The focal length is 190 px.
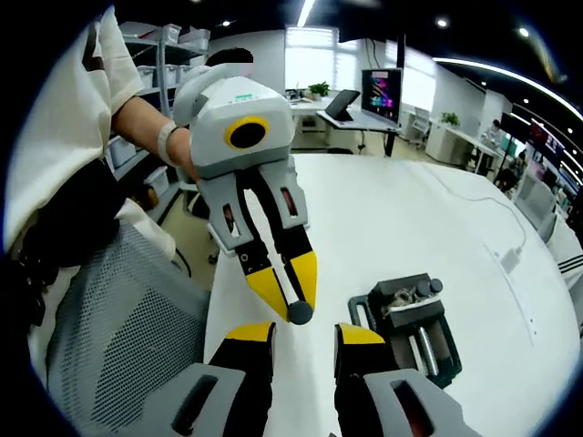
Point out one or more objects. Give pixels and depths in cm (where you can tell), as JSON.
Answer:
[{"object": "held stopper", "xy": [300, 312], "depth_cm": 13.0}, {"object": "mesh chair", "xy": [128, 319]}]

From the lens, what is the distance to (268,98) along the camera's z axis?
9.5cm

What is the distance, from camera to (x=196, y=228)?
140.5 centimetres

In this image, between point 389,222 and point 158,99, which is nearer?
point 389,222

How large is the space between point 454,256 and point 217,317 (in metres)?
0.415

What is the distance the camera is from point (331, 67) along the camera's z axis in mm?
2926

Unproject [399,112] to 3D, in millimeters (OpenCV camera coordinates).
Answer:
(369, -438, 549)

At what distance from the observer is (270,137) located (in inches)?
4.65

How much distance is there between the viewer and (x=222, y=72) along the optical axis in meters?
0.094

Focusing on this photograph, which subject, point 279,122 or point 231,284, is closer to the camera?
point 279,122

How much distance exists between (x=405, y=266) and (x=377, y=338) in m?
0.235

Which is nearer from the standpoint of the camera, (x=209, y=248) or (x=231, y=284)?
(x=231, y=284)

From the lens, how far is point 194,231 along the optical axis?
54.29 inches

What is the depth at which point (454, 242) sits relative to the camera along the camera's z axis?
311 millimetres

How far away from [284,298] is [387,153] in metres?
0.921

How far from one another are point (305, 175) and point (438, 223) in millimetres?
353

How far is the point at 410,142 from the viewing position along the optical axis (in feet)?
11.940

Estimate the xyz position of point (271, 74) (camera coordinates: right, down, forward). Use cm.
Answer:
(-54.3, -305.0, 282.7)
